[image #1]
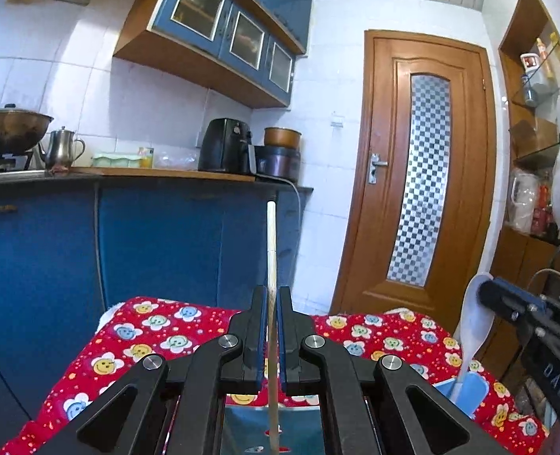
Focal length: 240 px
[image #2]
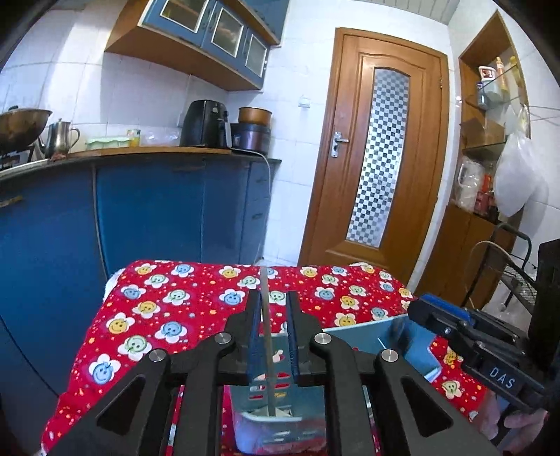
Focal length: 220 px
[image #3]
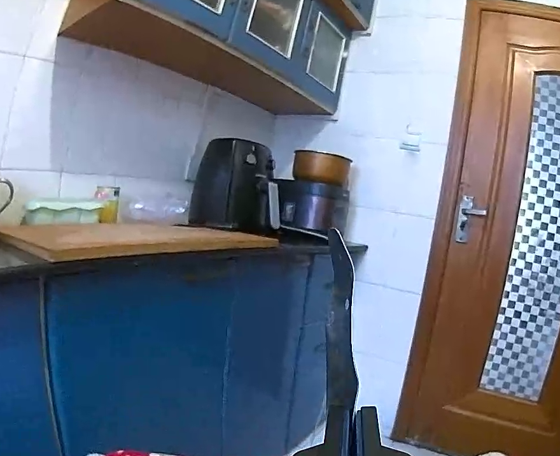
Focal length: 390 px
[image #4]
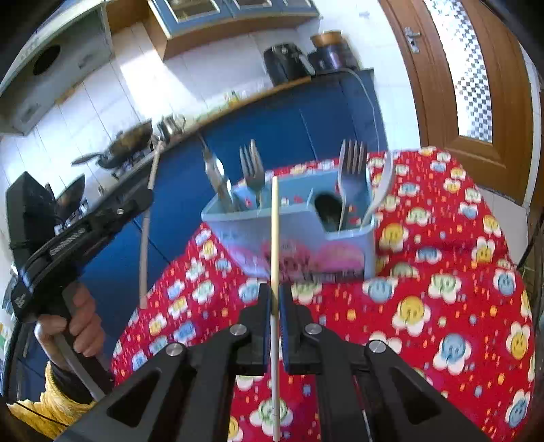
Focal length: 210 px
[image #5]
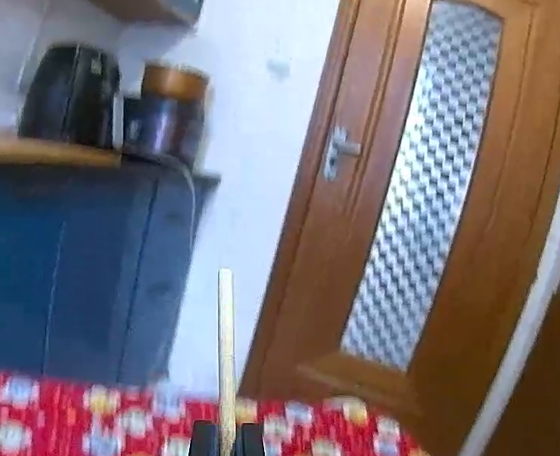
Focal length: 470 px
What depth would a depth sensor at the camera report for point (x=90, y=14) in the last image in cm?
Looks like 142.6 centimetres.
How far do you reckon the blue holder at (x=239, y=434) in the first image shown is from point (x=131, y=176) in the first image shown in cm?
Close to 56.8 centimetres.
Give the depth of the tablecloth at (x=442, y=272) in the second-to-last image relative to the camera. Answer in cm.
17.3 centimetres from the camera.
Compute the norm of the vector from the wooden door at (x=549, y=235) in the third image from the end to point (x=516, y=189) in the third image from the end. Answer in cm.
Straight line: 21.1 centimetres.
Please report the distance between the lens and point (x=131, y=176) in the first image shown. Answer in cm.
Somewhere near 49.6 centimetres.
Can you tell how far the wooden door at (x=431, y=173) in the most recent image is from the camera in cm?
I'd estimate 148.4 centimetres.
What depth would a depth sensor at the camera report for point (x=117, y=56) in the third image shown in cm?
Estimated at 106.3 centimetres.
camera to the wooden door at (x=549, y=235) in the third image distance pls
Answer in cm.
Looks like 118.1 centimetres.
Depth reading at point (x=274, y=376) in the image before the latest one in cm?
10.9 centimetres from the camera.
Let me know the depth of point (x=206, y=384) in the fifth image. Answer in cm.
That's 168.0 centimetres.
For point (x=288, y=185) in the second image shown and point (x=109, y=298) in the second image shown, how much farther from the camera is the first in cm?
That's about 125.0 centimetres.
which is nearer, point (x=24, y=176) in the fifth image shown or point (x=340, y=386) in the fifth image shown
Point (x=24, y=176) in the fifth image shown, by the look of it.
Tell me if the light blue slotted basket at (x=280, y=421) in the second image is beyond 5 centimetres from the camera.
yes
